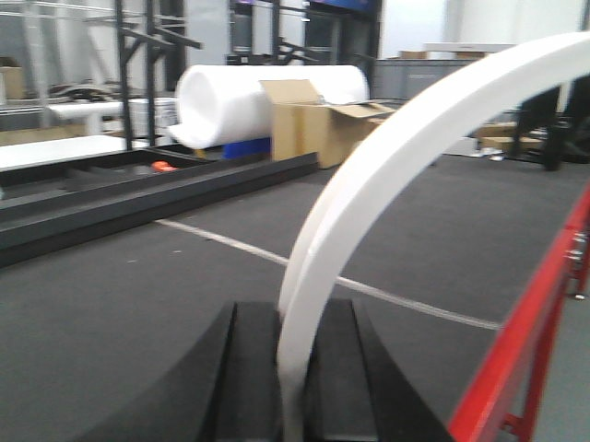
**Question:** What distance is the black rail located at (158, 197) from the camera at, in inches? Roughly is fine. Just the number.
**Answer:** 47

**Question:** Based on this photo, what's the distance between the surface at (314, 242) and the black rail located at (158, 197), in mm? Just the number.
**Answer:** 1156

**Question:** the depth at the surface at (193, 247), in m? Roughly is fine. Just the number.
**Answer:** 1.05

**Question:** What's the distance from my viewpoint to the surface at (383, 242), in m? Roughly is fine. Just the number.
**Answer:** 1.07

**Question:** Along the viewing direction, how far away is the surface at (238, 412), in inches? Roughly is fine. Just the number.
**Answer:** 3

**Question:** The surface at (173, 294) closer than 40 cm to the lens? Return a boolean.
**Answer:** false

